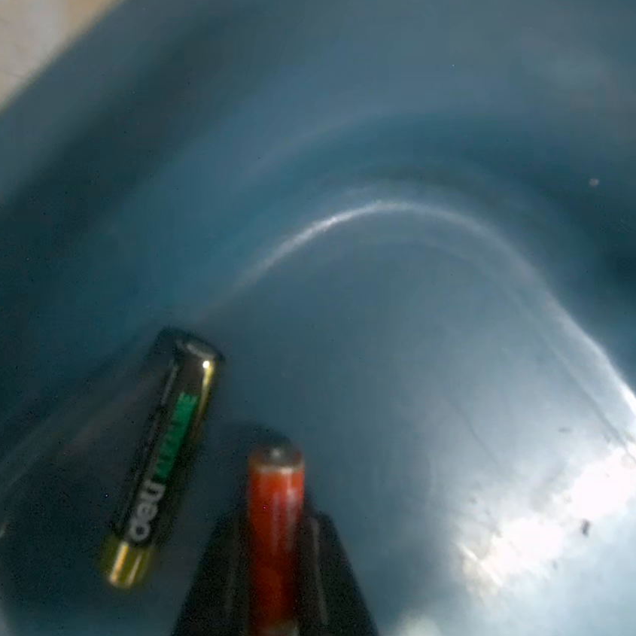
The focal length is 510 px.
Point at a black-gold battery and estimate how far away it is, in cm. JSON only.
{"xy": [166, 450], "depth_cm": 9.2}
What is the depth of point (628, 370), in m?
0.093
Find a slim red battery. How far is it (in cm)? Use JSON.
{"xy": [277, 463], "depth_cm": 9.1}
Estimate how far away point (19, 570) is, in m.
0.101
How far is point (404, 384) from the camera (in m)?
0.096
